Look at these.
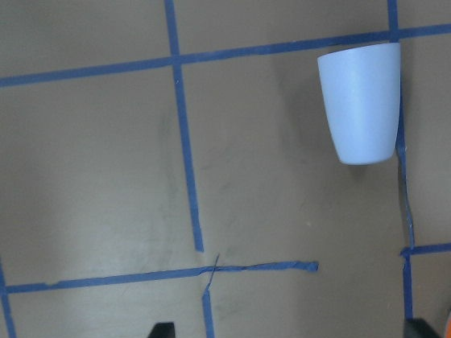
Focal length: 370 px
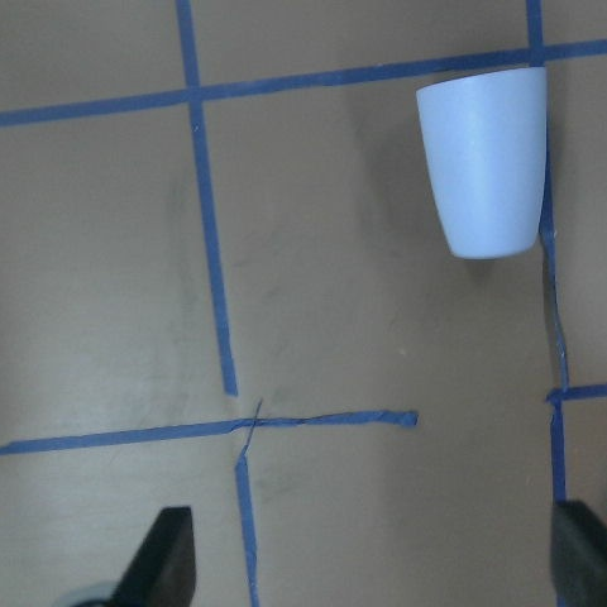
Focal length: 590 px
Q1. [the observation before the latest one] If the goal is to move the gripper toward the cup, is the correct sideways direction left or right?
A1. right

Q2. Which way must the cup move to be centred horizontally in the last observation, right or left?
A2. left

